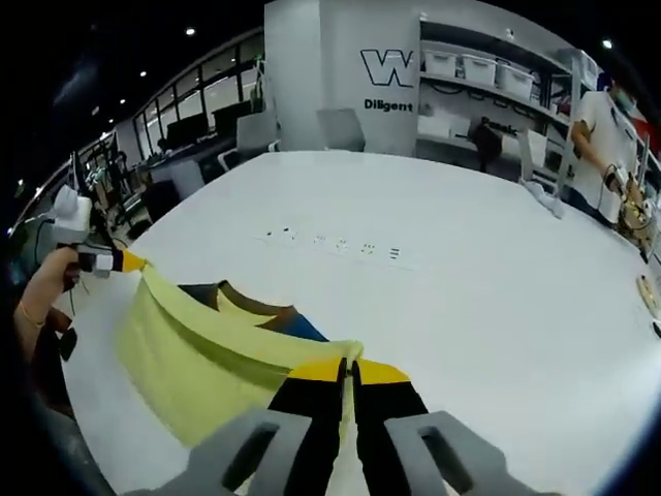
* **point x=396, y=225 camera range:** 39 cm.
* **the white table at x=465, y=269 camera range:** 30 cm.
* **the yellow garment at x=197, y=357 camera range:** 20 cm.
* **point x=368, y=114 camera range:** 202 cm.
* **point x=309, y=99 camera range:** 183 cm.
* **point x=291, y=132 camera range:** 209 cm.
